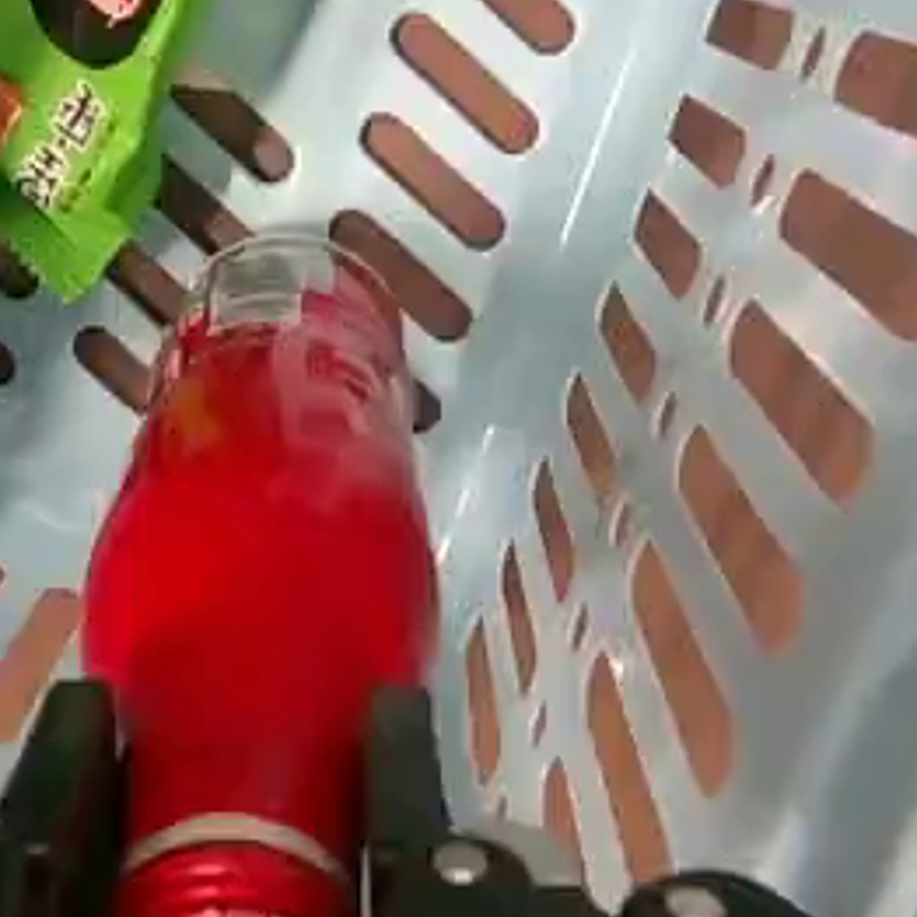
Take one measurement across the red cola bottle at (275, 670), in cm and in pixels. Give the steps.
Actual size ~ 4.1 cm
Edge pixels: (85, 669), (424, 672)
Size in pixels = sqrt((424 - 85)**2 + (672 - 669)**2) = 339 px
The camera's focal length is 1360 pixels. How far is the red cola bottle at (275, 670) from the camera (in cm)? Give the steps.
Depth = focal length * actual size / size in pixels = 1360 * 4.1 / 339 = 16.4 cm
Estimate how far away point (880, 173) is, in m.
0.160
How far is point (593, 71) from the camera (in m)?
0.279
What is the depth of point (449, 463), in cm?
30.4
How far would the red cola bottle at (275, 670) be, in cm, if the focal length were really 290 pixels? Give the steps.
Depth = focal length * actual size / size in pixels = 290 * 4.1 / 339 = 3.5 cm
